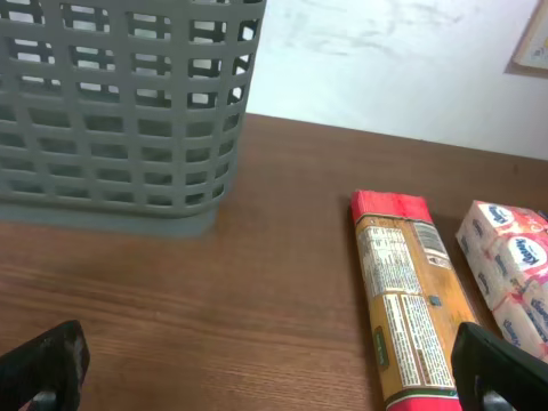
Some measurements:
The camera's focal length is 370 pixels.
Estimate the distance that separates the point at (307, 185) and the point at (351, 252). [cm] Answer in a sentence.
The point at (351, 252) lies at a distance from the point at (307, 185) of about 11.7 centimeters.
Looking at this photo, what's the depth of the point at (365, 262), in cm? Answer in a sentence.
From the lens, the point at (365, 262) is about 33.1 centimeters away.
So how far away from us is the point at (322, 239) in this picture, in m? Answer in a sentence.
Along the camera's viewing axis, the point at (322, 239) is 0.378 meters out.
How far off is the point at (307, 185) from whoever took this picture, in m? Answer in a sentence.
From where the picture was taken, the point at (307, 185) is about 0.453 meters away.
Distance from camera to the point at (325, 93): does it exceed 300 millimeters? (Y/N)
Y
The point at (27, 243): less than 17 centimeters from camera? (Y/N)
N
